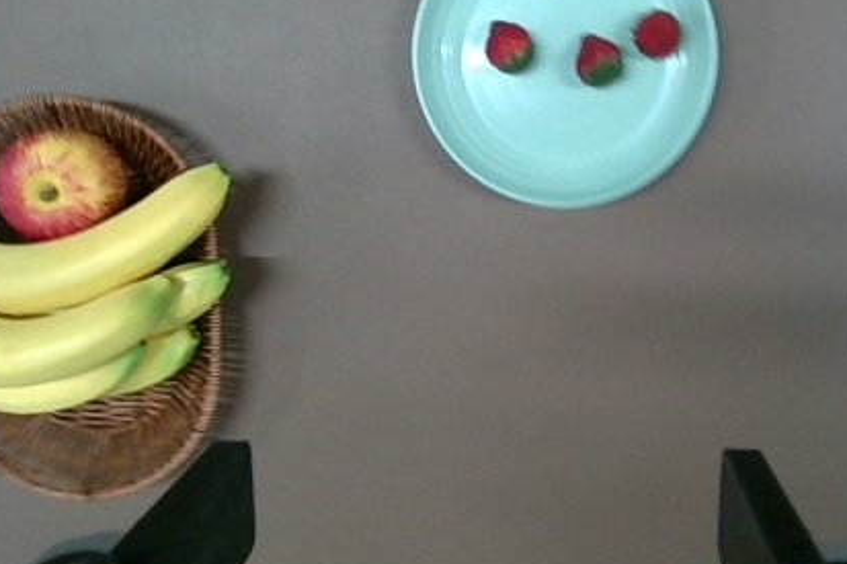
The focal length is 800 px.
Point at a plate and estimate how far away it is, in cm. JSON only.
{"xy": [560, 140], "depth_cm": 54.5}
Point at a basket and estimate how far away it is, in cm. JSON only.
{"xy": [101, 446], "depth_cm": 56.8}
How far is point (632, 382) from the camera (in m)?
0.567
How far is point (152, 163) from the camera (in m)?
0.535
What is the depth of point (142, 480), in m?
0.548
